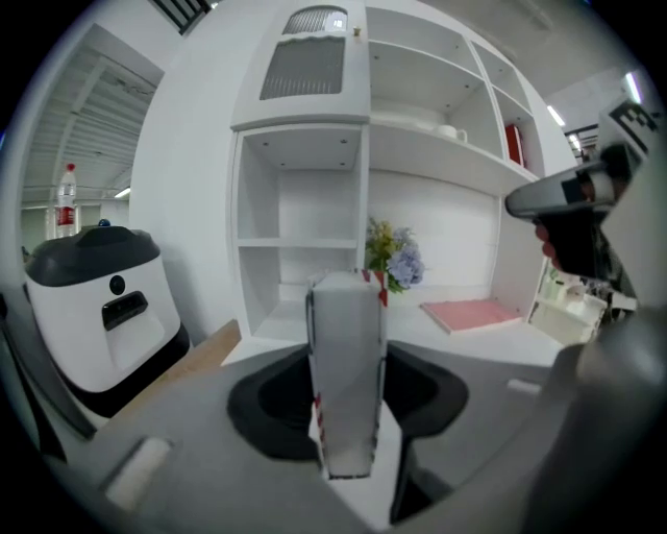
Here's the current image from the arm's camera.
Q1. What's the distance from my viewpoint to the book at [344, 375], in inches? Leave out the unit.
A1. 3.2

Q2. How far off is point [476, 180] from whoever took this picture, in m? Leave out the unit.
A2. 0.428

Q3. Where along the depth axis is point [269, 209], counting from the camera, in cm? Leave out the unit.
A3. 47.0

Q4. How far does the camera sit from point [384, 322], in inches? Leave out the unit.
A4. 3.3

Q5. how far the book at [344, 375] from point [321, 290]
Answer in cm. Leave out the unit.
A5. 5.3

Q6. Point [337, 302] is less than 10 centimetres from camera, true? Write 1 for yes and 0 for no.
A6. 1

